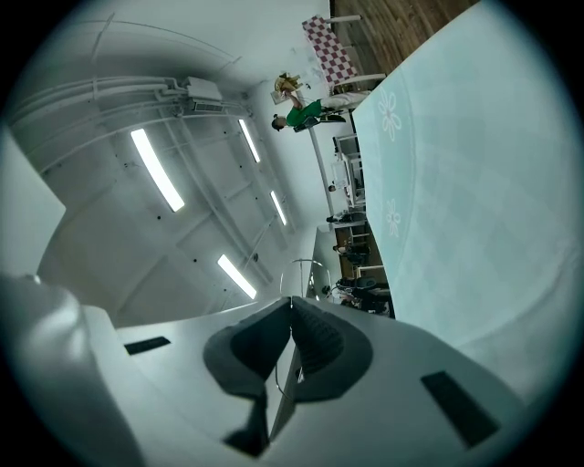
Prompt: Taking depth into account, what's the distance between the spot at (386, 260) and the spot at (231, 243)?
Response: 3.16 metres

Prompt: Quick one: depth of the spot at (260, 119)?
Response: 3.35 metres

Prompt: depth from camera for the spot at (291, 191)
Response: 4.55 metres

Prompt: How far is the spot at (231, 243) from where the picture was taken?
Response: 3.12 metres

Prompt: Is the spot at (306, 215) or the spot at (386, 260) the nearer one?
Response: the spot at (386, 260)

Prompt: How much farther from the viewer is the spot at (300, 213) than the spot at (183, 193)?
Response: 2.82 metres

